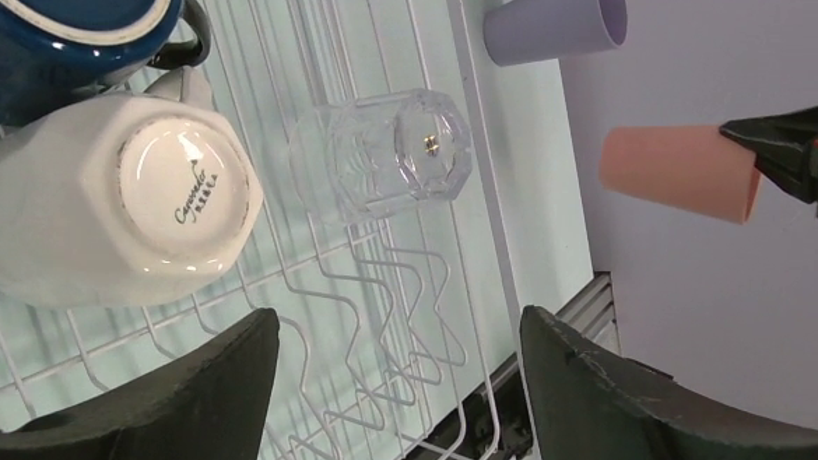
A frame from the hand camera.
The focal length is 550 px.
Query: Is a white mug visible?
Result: Yes
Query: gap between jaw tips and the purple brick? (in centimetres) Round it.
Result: This image doesn't seem to have a purple brick in it.
